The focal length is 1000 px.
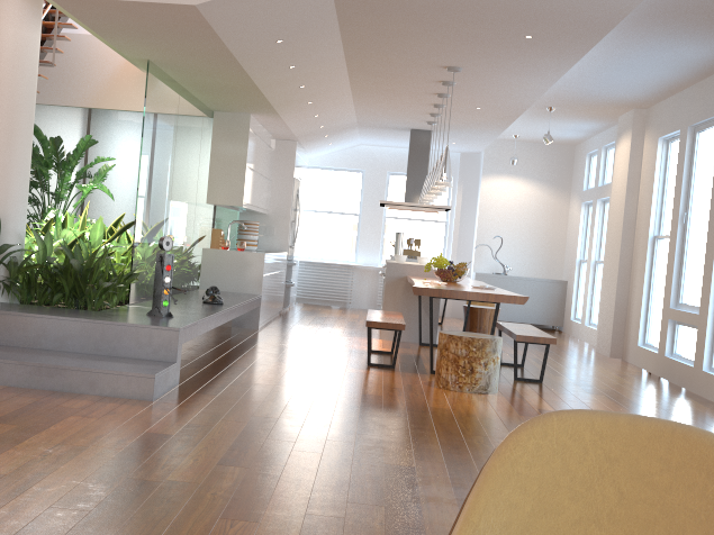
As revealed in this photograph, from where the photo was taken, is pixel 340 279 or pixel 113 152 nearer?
pixel 113 152

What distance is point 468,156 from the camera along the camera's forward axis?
15410 mm

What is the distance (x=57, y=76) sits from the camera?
11.1 metres

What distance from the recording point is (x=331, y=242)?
15678 mm

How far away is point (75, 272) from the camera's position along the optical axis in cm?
672

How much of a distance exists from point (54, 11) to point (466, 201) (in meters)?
7.25

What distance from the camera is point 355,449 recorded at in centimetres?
484

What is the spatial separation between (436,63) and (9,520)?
597 centimetres

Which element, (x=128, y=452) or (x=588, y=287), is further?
(x=588, y=287)

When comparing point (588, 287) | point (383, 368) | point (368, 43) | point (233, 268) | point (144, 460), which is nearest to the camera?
point (144, 460)

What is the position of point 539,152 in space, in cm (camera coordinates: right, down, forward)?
(267, -169, 1494)

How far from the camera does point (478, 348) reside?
719 centimetres

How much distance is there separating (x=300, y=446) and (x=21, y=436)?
130 cm

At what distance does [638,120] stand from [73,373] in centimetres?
746

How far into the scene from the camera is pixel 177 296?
9.10m

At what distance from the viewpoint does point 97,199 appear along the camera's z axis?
1119cm

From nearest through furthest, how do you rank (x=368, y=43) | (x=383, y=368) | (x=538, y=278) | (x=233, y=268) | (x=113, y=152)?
(x=368, y=43) → (x=383, y=368) → (x=233, y=268) → (x=113, y=152) → (x=538, y=278)

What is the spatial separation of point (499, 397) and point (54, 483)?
13.5ft

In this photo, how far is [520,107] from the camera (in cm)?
1033

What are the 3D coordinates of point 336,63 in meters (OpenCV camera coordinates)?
(-0.17, -1.73, 8.46)

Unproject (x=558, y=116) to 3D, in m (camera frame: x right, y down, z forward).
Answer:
(2.37, -1.79, 12.03)

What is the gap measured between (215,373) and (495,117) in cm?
552

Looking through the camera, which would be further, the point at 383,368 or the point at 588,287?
the point at 588,287
